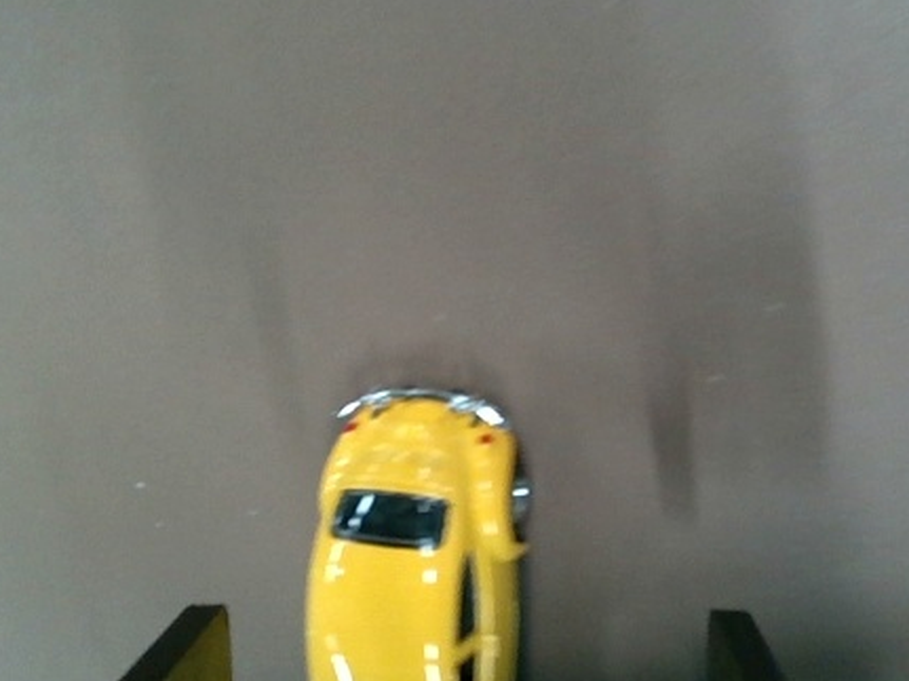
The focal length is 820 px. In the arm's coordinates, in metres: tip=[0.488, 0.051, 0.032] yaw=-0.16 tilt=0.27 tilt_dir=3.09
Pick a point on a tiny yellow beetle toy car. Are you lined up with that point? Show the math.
Tiny yellow beetle toy car: pixel (422, 614)
Going straight down, the gripper lands at: (500, 592)
Offset right in the picture ≈ -0.013 m
Offset up in the picture ≈ 0.000 m
Picture right, in the arm's axes = (cos(yaw), sin(yaw)) = (cos(-0.16), sin(-0.16)) = (0.987, -0.159)
Picture up, in the arm's axes = (-sin(yaw), cos(yaw)) = (0.159, 0.987)
Move = offset right * picture right + offset up * picture up = -0.013 * (0.987, -0.159) + 0.000 * (0.159, 0.987) = (-0.013, 0.002) m
New position = tip + move = (0.488, 0.051) + (-0.013, 0.002) = (0.475, 0.053) m
Length of the move = sqrt((-0.013)^2 + 0.002^2) = 0.013 m
Lined up (within 0.02 m)? 0.013 < 0.02, so yes
